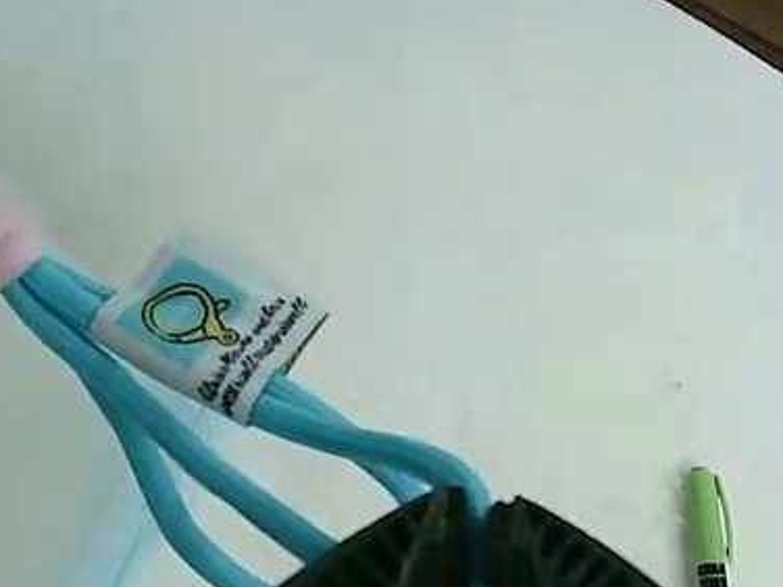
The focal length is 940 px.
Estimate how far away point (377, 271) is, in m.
0.399
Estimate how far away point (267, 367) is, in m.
0.165
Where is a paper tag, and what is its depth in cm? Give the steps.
Position in the image: (209, 329)
Endpoints: (173, 388), (234, 269)
Size in the image = sqrt((234 - 173)**2 + (388 - 269)**2) = 134 px
Real size ~ 2.4 cm
Depth = focal length * real size / size in the image = 940 * 2.4 / 134 = 16.8 cm
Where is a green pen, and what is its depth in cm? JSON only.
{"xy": [704, 496], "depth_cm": 38.4}
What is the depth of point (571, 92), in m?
0.450
